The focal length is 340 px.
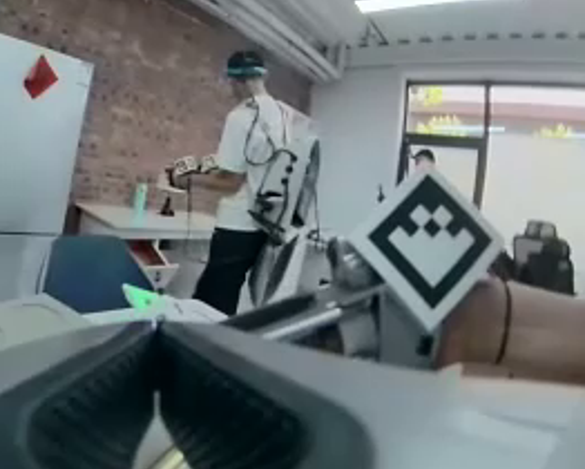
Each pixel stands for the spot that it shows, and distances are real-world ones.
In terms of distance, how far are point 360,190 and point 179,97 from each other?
2661 millimetres

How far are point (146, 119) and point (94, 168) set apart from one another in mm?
573

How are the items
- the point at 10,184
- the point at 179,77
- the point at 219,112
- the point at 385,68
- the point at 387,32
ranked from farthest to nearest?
the point at 385,68
the point at 387,32
the point at 219,112
the point at 179,77
the point at 10,184

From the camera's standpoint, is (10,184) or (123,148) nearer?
(10,184)

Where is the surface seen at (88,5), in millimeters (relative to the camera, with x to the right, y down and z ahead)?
(-1225, -1495, 1566)

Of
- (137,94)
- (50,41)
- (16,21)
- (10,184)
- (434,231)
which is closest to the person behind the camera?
(434,231)

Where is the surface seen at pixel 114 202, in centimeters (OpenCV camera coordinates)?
(-125.9, -20.2, 220.6)

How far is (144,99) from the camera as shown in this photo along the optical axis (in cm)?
217.8

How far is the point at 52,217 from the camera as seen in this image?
1268 millimetres

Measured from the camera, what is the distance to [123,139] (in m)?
2.12

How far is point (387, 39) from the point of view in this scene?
3.77m

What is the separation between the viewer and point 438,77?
12.874 ft

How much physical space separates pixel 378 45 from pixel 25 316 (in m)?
4.47

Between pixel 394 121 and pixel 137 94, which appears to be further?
pixel 394 121

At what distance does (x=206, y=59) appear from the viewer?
103.74 inches

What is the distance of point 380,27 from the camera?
347.1 centimetres

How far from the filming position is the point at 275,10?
3.12m

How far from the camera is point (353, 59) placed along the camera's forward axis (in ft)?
13.20

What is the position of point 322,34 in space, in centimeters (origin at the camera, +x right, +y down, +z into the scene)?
(50.0, -229.2, 370.8)

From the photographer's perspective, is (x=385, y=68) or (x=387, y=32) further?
(x=385, y=68)

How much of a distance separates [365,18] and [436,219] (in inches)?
150.78

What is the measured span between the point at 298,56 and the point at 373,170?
1682mm

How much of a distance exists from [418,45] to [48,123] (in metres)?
4.03
